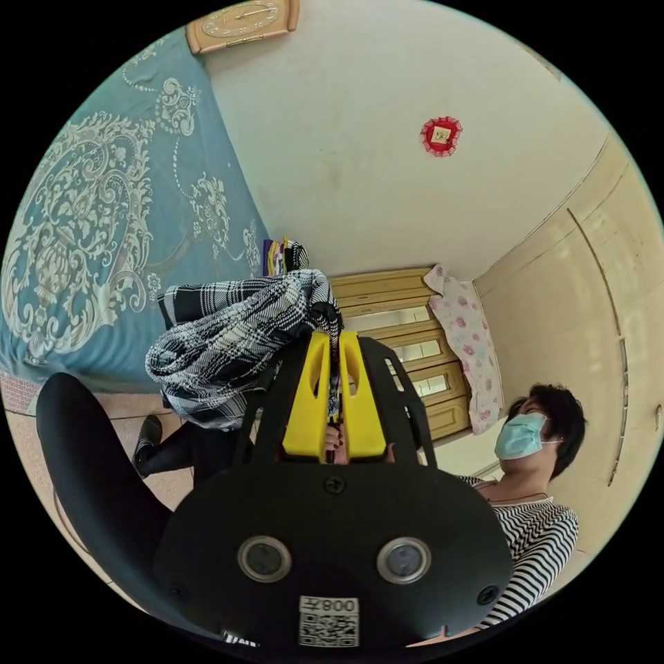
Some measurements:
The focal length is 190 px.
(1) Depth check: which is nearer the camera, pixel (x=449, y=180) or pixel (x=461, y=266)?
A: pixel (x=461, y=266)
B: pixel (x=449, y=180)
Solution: B
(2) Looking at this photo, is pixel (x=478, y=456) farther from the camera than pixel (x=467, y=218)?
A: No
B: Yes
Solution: B
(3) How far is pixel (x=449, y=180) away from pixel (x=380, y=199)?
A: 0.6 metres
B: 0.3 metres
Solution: A
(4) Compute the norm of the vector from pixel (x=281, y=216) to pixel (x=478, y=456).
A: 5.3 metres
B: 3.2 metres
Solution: B
